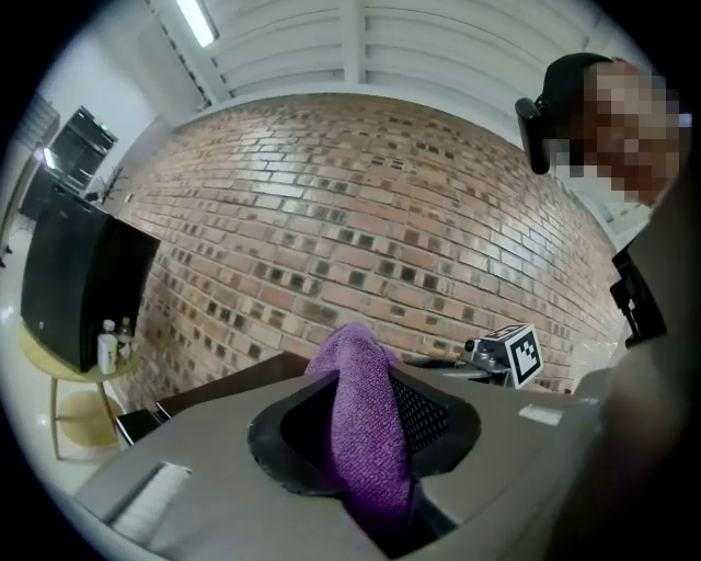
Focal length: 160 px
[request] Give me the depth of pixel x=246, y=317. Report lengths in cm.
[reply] 45.6 centimetres
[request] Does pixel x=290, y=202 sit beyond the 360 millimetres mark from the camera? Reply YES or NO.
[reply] YES
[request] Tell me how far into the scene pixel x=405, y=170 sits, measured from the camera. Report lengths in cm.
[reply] 55.6 centimetres
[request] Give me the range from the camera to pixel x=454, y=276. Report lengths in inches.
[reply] 18.5 inches
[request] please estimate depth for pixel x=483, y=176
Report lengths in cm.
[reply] 55.5 centimetres
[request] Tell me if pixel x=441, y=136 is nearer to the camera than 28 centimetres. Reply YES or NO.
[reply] NO
